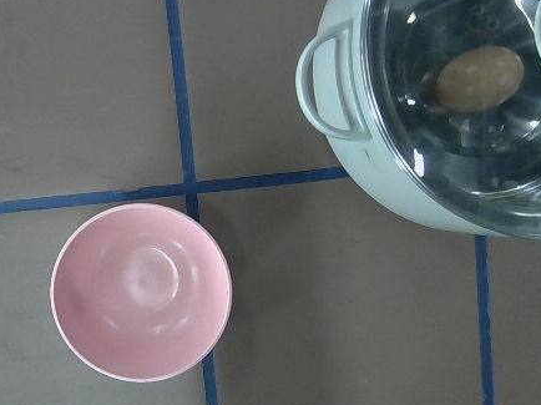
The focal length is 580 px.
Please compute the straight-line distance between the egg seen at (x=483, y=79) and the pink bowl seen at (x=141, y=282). 29.5 cm
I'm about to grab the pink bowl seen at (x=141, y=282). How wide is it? 13.4 cm
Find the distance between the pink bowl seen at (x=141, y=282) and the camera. 47.1 cm
